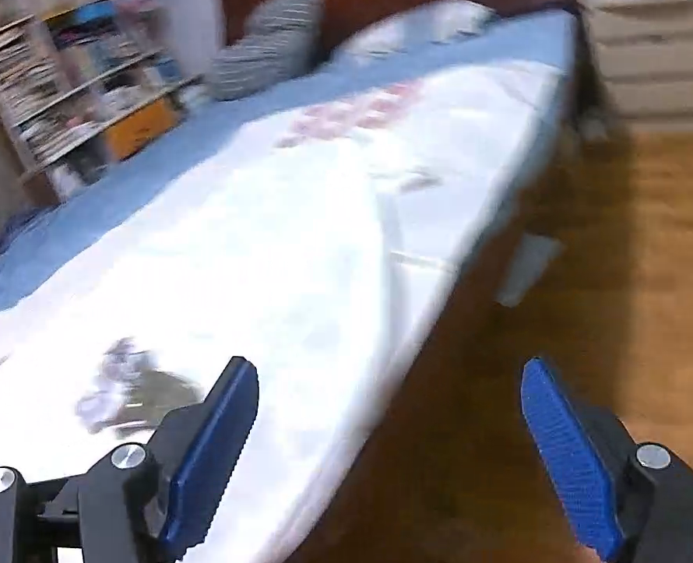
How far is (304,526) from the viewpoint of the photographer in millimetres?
264

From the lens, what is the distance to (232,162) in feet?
3.456

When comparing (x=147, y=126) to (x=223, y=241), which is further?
(x=147, y=126)

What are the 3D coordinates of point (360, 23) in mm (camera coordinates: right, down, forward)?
(45, -1071, 1794)

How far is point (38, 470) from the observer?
0.993 feet

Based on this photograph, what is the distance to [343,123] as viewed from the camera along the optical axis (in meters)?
0.941

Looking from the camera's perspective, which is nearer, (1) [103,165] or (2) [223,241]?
(2) [223,241]

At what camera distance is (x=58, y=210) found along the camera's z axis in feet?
5.130

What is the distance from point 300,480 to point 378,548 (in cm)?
51.3

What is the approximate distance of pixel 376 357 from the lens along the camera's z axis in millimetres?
336

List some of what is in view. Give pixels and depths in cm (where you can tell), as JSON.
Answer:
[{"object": "wooden floor strip", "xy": [661, 269], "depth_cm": 89.3}, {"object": "bed", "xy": [264, 238]}]

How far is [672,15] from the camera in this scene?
3.426ft

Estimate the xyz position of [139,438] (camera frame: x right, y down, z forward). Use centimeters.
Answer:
(-15.0, 11.4, 31.1)

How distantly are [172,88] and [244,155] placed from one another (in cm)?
176.3

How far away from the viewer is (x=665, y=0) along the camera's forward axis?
1022mm

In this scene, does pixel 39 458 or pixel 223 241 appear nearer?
pixel 39 458

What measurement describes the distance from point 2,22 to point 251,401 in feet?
8.935

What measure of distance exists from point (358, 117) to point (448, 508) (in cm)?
75.0
